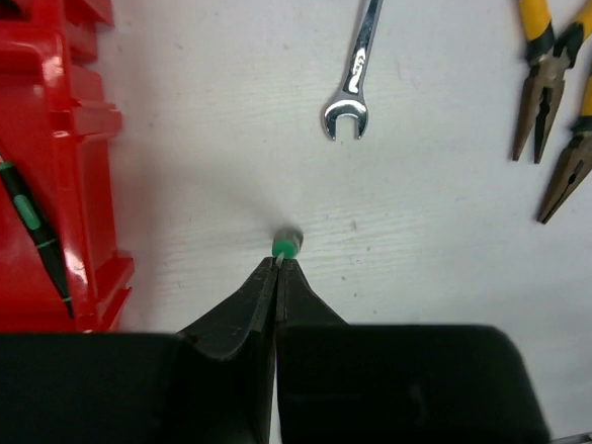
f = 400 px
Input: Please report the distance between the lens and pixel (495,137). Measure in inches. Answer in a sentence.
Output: Relative to the camera, pixel (495,137) sits at a depth of 10.7 inches.
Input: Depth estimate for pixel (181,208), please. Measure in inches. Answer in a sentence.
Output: Measured from the camera, pixel (181,208) is 9.8 inches away.
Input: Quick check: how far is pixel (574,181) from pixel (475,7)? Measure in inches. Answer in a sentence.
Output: Pixel (574,181) and pixel (475,7) are 5.5 inches apart.
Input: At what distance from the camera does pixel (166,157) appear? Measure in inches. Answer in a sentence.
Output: The camera sees pixel (166,157) at a depth of 9.5 inches.
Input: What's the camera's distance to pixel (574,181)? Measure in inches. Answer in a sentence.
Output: The estimated depth of pixel (574,181) from the camera is 10.9 inches.
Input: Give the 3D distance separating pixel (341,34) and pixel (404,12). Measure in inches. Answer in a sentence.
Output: Pixel (341,34) and pixel (404,12) sit about 1.7 inches from each other.
